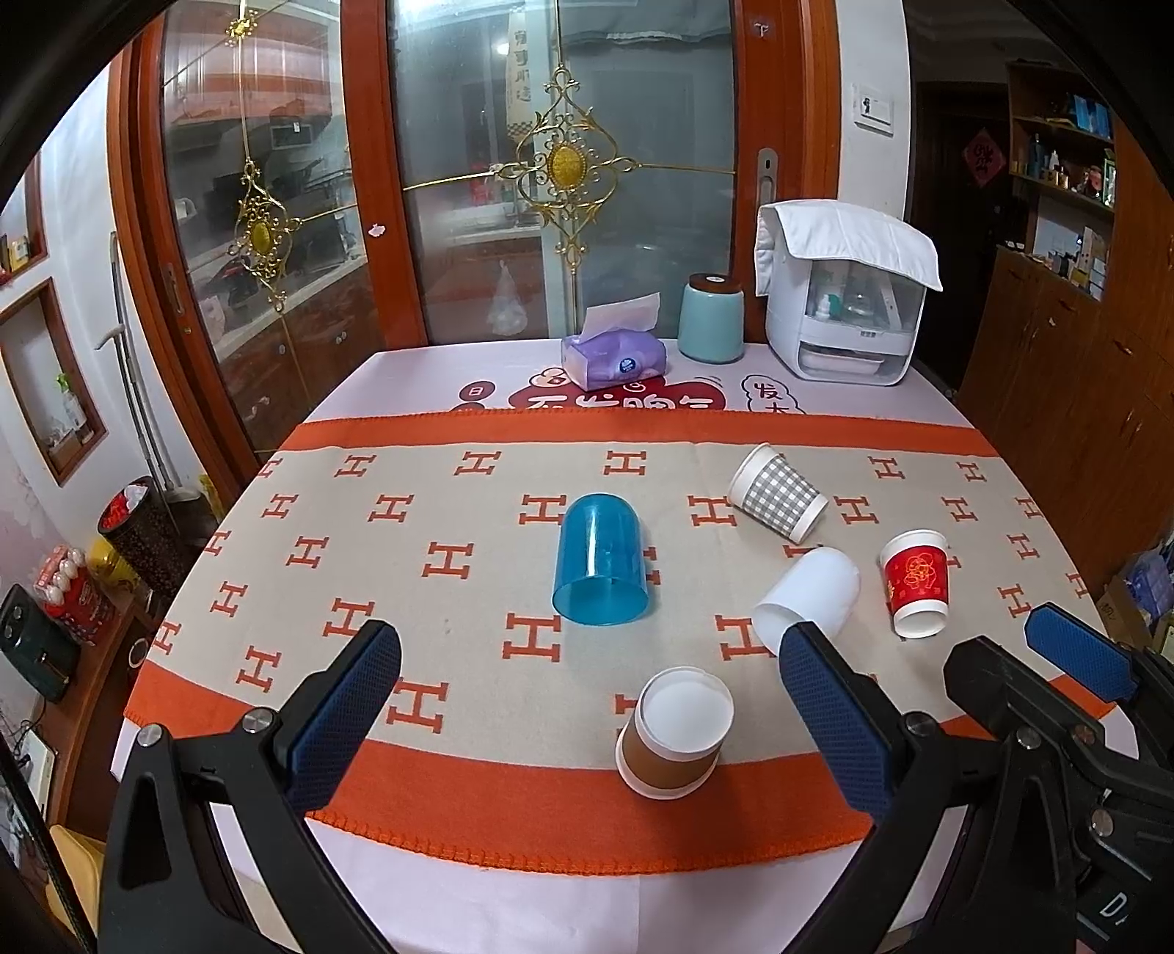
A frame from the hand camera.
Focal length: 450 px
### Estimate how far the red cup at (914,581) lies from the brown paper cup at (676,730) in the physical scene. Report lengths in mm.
That's roughly 253 millimeters.

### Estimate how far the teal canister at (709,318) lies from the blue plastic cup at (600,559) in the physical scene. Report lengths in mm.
That's roughly 504 millimeters.

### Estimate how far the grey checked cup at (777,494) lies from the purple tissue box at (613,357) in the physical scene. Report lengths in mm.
That's roughly 342 millimeters.

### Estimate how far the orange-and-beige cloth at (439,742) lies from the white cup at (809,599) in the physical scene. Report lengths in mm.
That's roughly 291 millimeters.

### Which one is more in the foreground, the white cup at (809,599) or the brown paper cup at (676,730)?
The brown paper cup, by the look of it.

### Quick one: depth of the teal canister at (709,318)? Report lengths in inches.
It's about 26.2 inches away.

